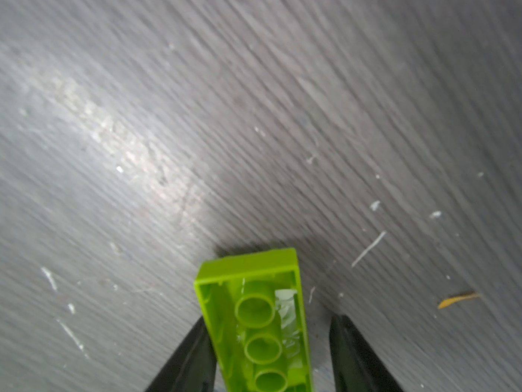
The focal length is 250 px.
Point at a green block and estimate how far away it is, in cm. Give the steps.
Position in the image: (263, 338)
Opposite edges: (211, 339), (306, 326)
Size in the image = √((306 - 211)² + (339 - 326)²) = 96 px
Real size ≈ 3.0 cm
Depth = focal length × real size / size in the image = 250 × 3.0 / 96 = 7.8 cm
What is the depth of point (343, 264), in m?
0.091
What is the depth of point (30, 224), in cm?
8.3
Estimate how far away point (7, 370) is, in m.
0.105
